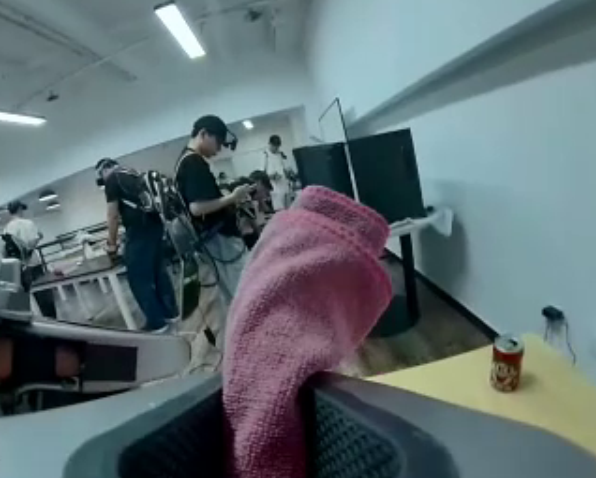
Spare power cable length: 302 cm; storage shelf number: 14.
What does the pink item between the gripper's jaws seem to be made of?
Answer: It seems to be made of a soft, textured fabric, like terry or microfiber.
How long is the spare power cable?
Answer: The spare power cable is 302 cm long.
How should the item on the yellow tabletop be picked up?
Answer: Grip its sides gently and keep it upright.
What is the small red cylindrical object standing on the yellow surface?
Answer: It is a drink can.
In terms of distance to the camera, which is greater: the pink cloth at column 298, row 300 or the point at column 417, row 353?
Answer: the point at column 417, row 353
